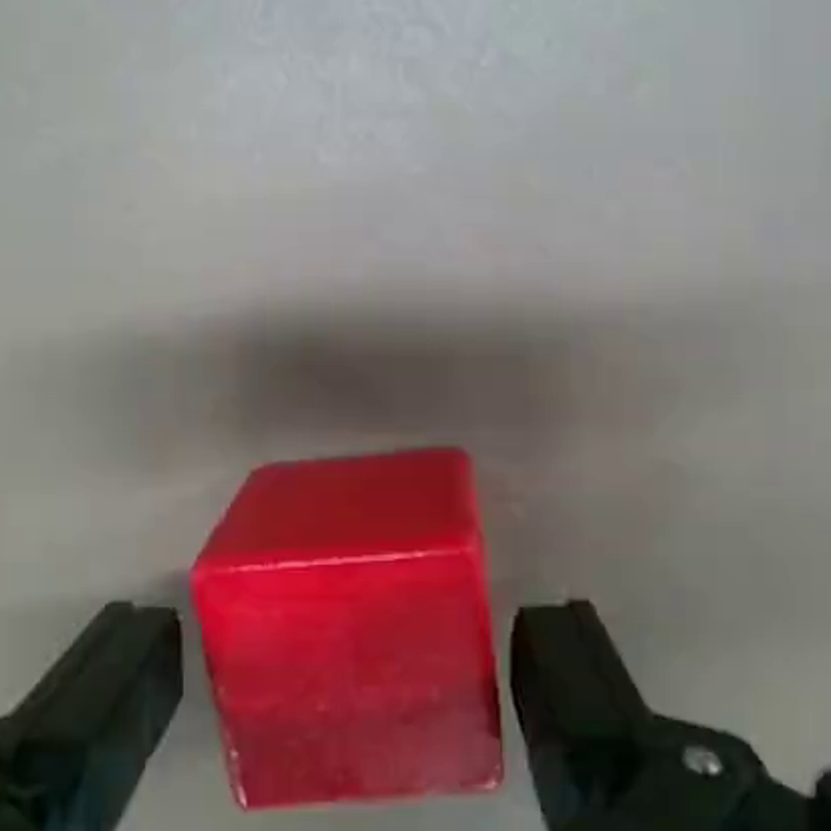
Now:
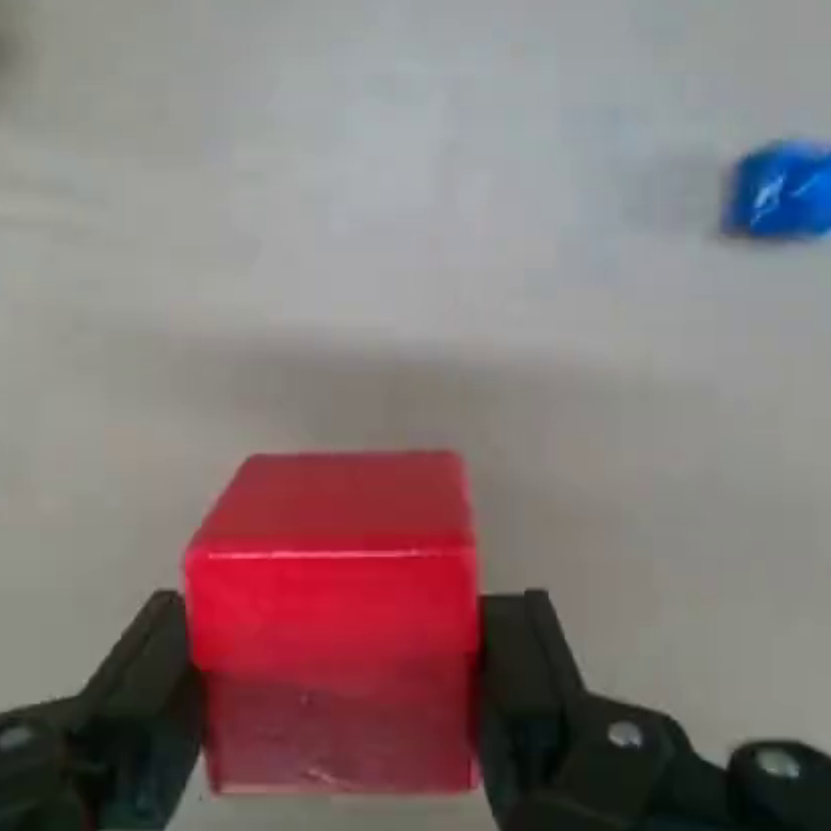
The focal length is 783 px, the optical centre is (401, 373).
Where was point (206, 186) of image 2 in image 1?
out of view
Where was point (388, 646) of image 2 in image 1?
moved
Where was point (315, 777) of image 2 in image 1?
moved
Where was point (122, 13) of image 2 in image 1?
out of view
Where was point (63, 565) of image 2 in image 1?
[198, 298]
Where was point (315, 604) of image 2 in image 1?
moved
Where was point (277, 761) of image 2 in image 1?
moved
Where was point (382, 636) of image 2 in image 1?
moved
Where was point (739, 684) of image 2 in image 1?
out of view
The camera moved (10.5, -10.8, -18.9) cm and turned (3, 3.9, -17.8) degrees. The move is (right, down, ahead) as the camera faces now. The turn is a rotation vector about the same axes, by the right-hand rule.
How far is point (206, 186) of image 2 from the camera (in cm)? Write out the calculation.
Same point in image 1: out of view, so can't triangulate
Depth ≈ 32.7 cm
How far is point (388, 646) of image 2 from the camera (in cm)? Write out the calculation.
Same point in image 1: it moved, so can't triangulate
Depth ≈ 11.9 cm
